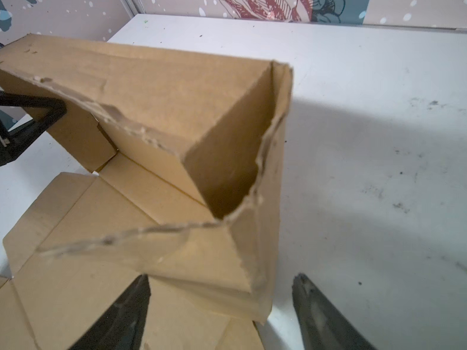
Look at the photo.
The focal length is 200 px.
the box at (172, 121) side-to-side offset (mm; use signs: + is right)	-15
